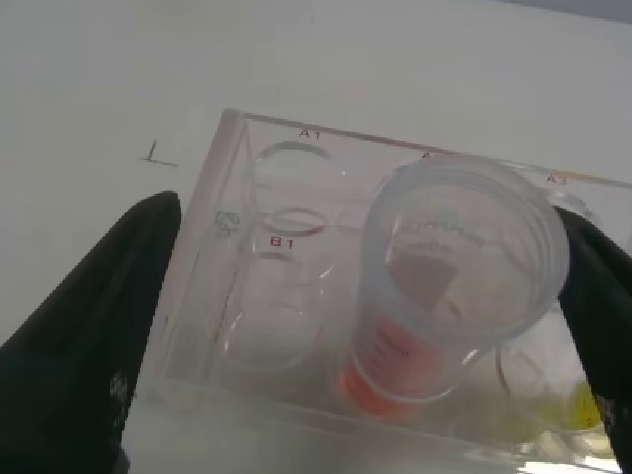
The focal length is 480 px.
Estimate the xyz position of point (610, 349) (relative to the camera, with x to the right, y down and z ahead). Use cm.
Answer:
(5.4, 2.1, 8.7)

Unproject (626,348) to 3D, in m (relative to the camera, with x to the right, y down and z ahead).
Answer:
(0.054, 0.019, 0.082)

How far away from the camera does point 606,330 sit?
8.8 centimetres

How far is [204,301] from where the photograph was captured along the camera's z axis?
0.188m

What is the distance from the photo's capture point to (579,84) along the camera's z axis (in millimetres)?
255

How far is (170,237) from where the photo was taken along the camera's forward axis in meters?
0.109

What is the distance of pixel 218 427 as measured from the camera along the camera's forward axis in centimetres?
16.7

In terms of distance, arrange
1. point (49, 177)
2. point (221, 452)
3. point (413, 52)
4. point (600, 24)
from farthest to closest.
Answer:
point (600, 24) > point (413, 52) > point (49, 177) > point (221, 452)

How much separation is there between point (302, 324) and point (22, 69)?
0.192m

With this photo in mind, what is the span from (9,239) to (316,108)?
14.7cm

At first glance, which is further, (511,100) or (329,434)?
(511,100)

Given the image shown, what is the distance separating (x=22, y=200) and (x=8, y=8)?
0.127 m

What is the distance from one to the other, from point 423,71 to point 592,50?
0.337ft

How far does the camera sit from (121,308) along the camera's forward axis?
3.36 inches

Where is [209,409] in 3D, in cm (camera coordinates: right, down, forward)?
(-3.8, 6.1, 16.9)

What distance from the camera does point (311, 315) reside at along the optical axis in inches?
7.15

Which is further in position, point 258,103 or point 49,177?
point 258,103

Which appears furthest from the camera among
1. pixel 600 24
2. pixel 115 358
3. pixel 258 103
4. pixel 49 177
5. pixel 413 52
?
pixel 600 24

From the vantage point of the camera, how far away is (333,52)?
25.4 centimetres

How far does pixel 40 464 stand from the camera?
6.2 cm

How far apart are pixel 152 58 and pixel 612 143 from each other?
0.237 metres

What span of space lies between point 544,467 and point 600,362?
9.7 cm

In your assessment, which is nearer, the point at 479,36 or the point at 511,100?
the point at 511,100
